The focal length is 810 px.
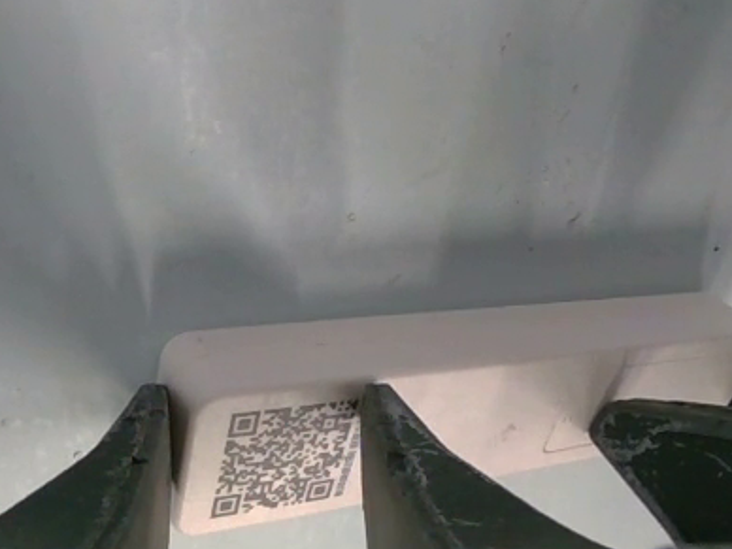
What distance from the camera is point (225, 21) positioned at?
11.9cm

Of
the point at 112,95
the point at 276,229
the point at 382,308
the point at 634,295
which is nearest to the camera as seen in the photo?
the point at 112,95

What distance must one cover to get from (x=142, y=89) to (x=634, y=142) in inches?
4.15

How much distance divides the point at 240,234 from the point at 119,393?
0.037m

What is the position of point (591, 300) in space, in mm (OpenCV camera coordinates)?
(51, 6, 193)

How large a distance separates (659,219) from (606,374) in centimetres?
3.9

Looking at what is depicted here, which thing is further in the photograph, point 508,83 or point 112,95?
point 508,83

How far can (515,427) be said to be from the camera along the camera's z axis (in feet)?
0.582

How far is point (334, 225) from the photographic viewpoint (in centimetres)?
14.9

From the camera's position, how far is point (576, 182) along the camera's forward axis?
17.3cm

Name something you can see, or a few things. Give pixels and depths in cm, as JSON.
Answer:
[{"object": "remote control", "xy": [542, 349], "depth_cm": 17.1}, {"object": "QR sticker", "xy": [287, 457], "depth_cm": 15.0}]

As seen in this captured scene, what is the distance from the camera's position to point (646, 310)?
19.6 cm

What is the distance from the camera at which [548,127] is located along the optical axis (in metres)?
0.161

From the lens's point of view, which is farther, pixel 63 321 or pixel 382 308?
pixel 382 308

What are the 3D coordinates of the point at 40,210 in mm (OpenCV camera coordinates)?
(-50, -10, 120)

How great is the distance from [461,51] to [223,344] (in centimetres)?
6.6

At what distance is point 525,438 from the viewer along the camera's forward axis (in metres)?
0.182

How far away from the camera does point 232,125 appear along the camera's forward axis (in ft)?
0.421
